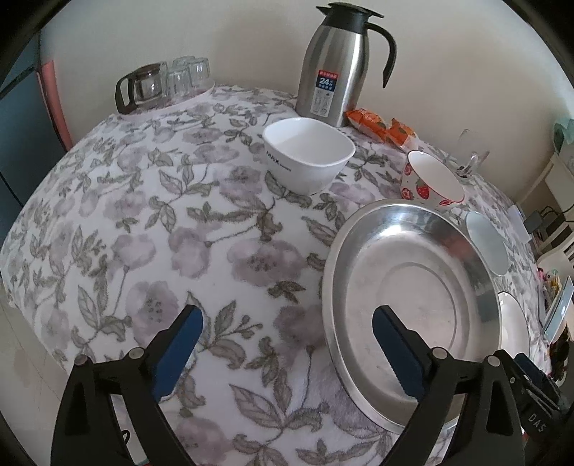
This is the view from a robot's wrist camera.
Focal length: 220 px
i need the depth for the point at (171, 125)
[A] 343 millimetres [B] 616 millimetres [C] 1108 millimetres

A

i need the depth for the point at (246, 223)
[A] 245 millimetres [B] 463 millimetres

A

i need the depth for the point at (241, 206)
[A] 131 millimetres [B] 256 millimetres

B

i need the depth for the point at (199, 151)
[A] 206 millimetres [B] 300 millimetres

B

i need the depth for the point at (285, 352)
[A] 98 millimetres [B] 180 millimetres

B

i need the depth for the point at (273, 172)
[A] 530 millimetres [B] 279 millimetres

B

